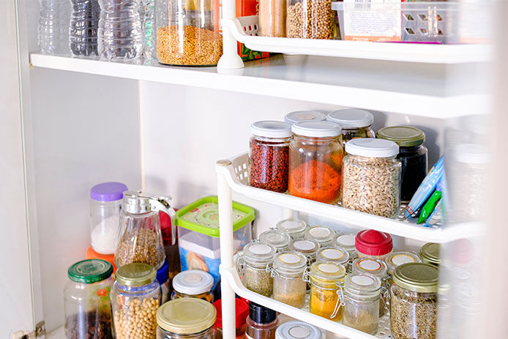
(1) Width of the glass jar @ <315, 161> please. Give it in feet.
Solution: 0.3 feet
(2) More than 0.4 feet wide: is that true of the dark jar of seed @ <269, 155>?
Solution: no
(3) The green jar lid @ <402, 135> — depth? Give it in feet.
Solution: 4.6 feet
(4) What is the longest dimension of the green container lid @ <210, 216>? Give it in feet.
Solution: 0.5 feet
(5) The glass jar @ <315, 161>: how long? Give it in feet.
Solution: 0.4 feet
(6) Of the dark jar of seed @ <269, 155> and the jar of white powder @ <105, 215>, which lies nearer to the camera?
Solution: the dark jar of seed
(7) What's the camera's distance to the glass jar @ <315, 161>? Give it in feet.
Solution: 4.4 feet
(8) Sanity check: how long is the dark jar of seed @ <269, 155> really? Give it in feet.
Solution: 0.4 feet
